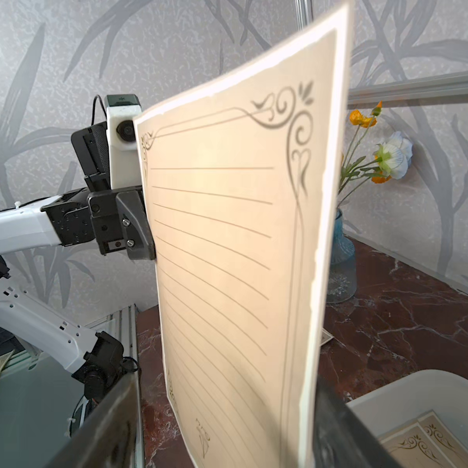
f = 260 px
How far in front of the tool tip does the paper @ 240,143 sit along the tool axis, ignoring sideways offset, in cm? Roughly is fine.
3 cm.
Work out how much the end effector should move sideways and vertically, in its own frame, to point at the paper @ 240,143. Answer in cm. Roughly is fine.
Right: 1 cm; up: 7 cm.
